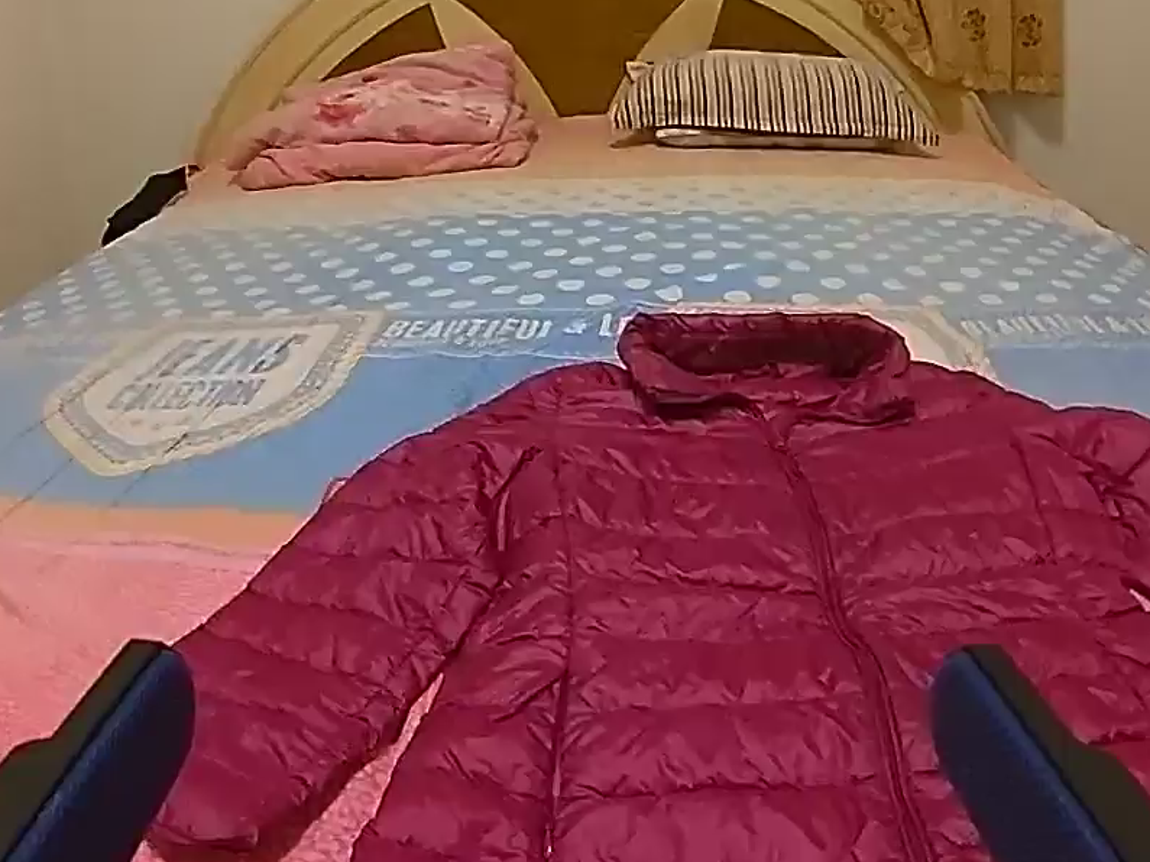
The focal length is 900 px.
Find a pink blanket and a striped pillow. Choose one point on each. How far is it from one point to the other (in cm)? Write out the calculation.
Pink blanket: at (417, 114), depth ≈ 155.9 cm
Striped pillow: at (819, 101), depth ≈ 158.6 cm
Difference across the image ≈ 74.9 cm
Depth difference = 158.6 − 155.9 = 2.7 cm
Distance = √(difference across the image² + depth difference²) = √(74.9² + 2.7²) = 74.9 cm
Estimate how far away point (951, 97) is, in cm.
179.3
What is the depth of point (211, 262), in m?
1.189
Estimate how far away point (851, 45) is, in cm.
178.2
